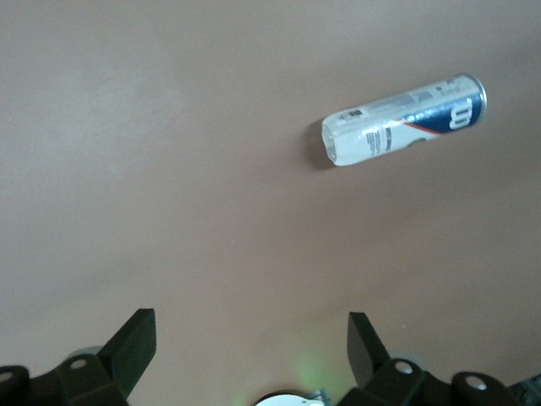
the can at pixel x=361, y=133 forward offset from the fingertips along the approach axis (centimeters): 28.1
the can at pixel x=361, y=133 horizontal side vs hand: right
